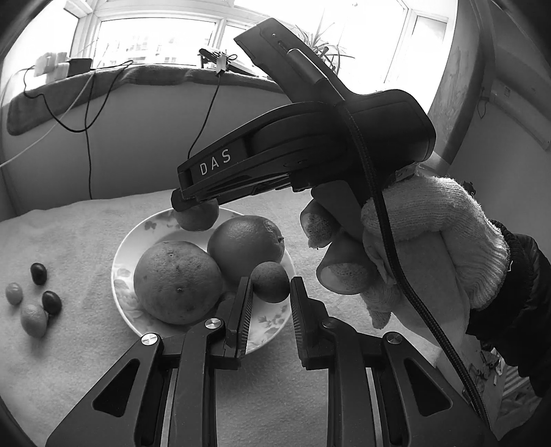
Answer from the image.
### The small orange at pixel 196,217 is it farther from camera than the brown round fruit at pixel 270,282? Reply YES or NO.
YES

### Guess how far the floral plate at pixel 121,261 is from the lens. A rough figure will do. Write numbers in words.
Sixteen centimetres

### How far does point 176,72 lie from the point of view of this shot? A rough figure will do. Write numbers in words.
Twenty-nine centimetres

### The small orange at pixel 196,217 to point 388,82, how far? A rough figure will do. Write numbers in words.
Two hundred twenty-four centimetres

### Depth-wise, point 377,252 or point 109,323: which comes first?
Point 377,252

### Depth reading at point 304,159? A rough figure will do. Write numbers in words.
Eight centimetres

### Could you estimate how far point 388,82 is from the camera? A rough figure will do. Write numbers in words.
One hundred forty-four centimetres

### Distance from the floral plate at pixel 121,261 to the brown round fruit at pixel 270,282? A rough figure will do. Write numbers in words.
Fifteen centimetres

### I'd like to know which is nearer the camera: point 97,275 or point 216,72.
Point 97,275

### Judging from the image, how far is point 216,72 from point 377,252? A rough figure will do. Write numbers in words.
Forty-three centimetres

